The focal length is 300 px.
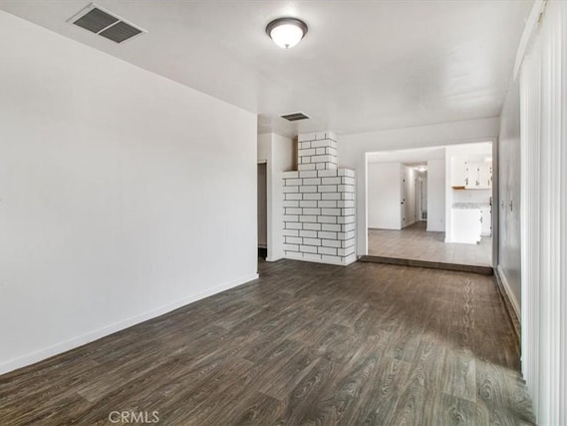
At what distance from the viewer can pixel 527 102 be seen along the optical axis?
192 cm

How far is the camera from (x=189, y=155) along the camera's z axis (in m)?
3.54

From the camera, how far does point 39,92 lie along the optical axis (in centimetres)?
230

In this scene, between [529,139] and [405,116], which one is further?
[405,116]

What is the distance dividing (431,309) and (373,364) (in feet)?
4.72

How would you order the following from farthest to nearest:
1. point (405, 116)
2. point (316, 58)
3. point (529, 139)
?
point (405, 116) → point (316, 58) → point (529, 139)

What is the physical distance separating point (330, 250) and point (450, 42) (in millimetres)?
3849

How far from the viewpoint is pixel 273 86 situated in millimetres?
3435

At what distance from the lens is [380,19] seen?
2.15 metres

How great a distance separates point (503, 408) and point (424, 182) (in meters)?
13.9

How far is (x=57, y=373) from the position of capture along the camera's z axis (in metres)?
2.14

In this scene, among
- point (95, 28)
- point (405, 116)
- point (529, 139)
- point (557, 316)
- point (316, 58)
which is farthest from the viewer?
point (405, 116)

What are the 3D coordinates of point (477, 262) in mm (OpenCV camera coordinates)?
(3439, 882, 5249)

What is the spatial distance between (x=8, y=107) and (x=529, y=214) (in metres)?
3.63

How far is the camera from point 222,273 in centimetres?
405

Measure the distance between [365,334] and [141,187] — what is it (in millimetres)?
2597

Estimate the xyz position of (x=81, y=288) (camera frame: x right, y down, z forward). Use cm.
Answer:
(-173, 65, 256)

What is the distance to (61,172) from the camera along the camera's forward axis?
243 centimetres

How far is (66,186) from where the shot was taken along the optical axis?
2.46m

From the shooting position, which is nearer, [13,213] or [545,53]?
[545,53]

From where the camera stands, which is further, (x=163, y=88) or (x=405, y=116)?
(x=405, y=116)

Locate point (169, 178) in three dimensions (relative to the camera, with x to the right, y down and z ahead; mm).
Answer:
(-1259, -386, 3315)

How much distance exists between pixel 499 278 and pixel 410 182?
8.70 m
